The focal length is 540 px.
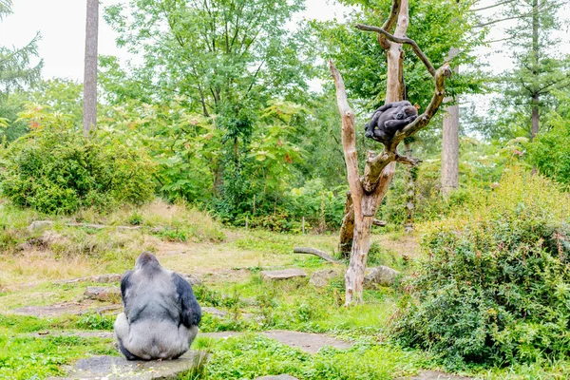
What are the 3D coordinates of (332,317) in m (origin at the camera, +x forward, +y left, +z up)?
(7.96, -0.70, -1.89)

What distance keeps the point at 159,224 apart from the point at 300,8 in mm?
12751

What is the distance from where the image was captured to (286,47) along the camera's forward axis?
78.8 feet

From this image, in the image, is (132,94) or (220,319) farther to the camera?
(132,94)

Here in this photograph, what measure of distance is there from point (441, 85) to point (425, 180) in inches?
546

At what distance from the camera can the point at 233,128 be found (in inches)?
831

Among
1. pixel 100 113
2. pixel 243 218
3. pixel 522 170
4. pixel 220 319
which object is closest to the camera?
pixel 220 319

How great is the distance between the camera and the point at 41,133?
55.0 feet

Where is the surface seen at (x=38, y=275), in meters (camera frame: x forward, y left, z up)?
(11.64, 5.34, -1.86)

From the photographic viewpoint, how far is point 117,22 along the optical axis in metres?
24.3

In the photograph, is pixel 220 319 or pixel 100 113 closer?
pixel 220 319

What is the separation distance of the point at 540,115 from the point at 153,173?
77.0ft

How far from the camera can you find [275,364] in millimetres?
5309

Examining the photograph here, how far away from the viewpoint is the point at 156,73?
79.5 feet

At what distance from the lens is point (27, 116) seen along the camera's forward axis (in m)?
19.8

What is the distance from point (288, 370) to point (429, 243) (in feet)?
8.00

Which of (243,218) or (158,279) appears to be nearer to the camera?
(158,279)

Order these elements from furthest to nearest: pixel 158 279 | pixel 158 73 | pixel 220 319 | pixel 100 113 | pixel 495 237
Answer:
pixel 100 113 → pixel 158 73 → pixel 220 319 → pixel 495 237 → pixel 158 279

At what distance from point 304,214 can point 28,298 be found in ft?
44.2

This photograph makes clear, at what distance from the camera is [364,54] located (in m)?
12.9

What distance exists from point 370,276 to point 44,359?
7.08m

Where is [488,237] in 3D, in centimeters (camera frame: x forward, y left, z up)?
(592, -225, -52)

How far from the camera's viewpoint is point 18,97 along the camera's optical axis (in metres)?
44.2
